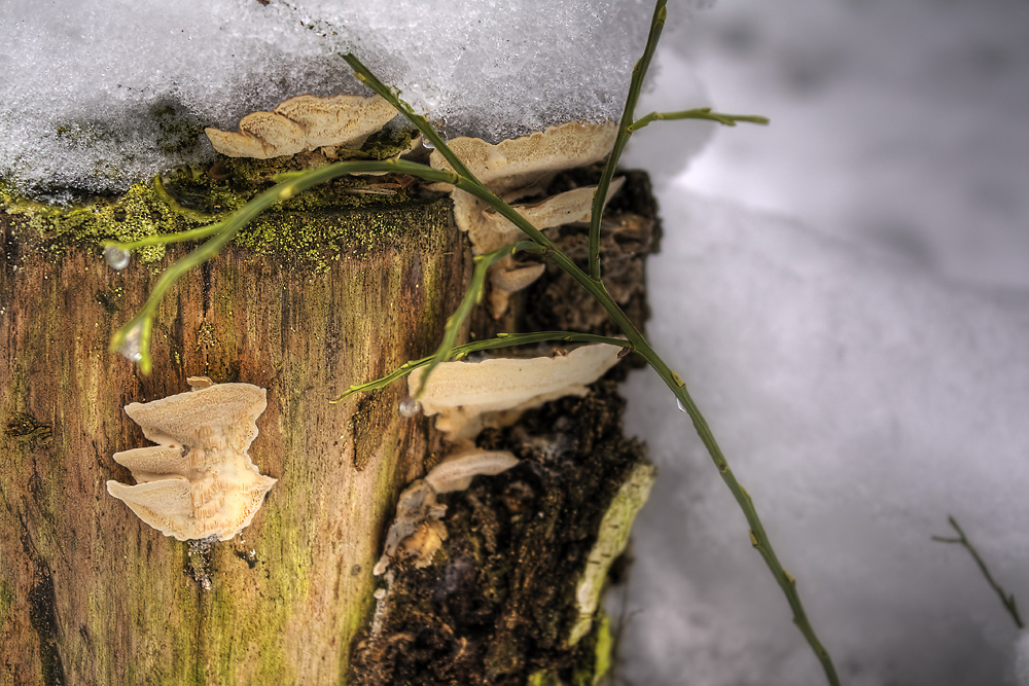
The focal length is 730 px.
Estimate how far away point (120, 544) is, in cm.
11.3
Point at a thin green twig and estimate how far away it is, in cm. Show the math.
Position in the image: (480, 348)
Edge pixels: (329, 401), (628, 341)
Apparent span = √((628 - 329)² + (401 - 341)²) = 305 px
Actual span ≈ 4.3 cm
Distance = focal length · actual span / apparent span = 730 · 4.3 / 305 = 10.3 cm
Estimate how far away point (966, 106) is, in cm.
17.2
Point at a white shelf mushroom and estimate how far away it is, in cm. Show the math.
Position in the image: (196, 463)
Edge pixels: (165, 535), (228, 385)
Apparent span = √((228 - 165)² + (535 - 385)²) = 163 px
Actual span ≈ 2.4 cm
Distance = focal length · actual span / apparent span = 730 · 2.4 / 163 = 10.7 cm
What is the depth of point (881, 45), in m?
0.175
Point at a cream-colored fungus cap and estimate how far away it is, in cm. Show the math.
Position in the image: (504, 387)
Edge pixels: (422, 407), (617, 360)
Apparent span = √((617 - 422)² + (407 - 360)²) = 201 px
Actual span ≈ 3.4 cm
Distance = focal length · actual span / apparent span = 730 · 3.4 / 201 = 12.3 cm
